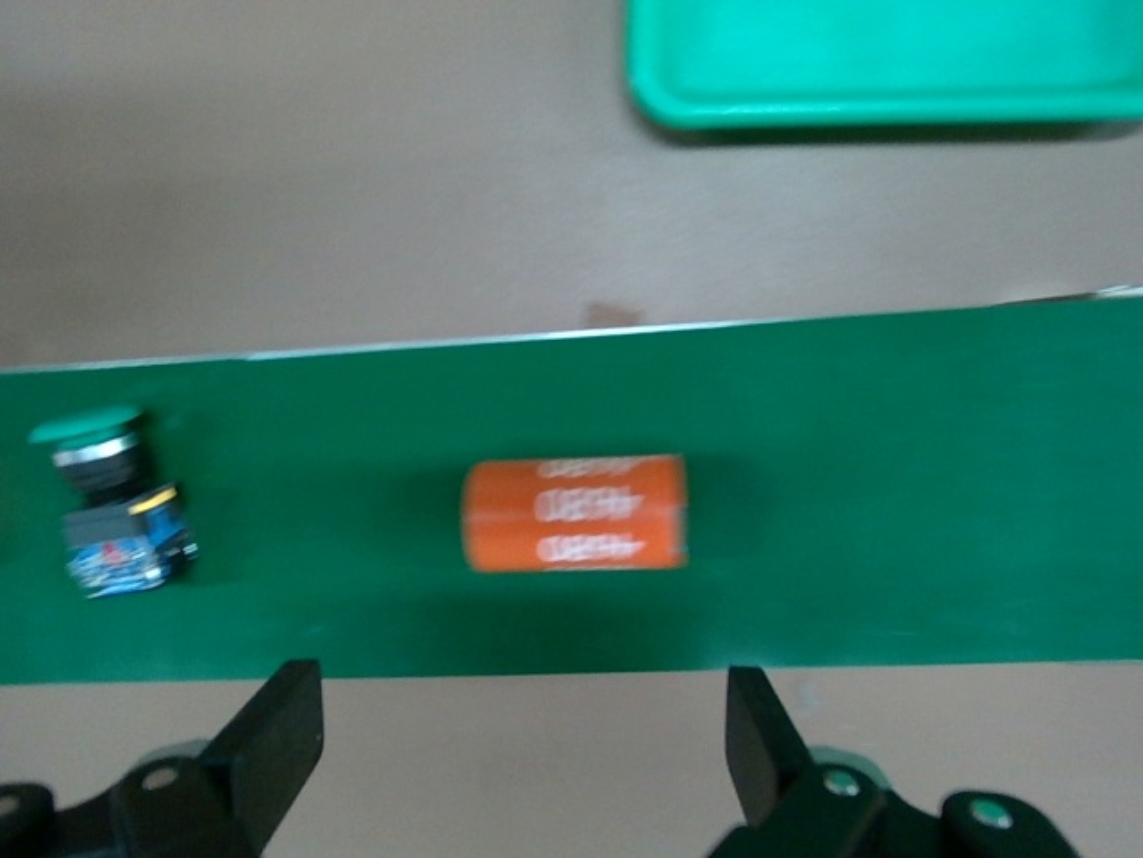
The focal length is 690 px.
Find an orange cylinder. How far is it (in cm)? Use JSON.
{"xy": [533, 513], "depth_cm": 25.6}
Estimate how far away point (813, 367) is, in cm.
27.7
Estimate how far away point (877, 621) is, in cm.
28.8
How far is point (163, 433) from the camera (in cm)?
30.3
